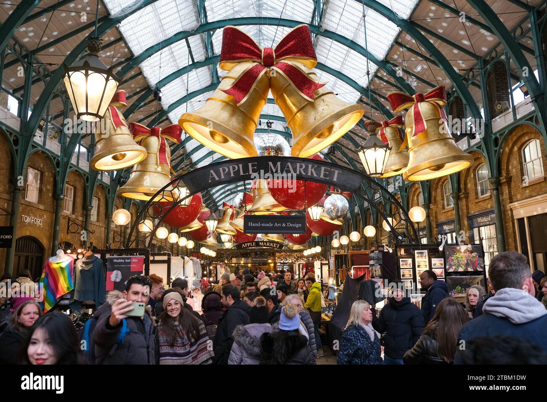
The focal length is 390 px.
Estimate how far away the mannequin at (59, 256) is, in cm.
617.2
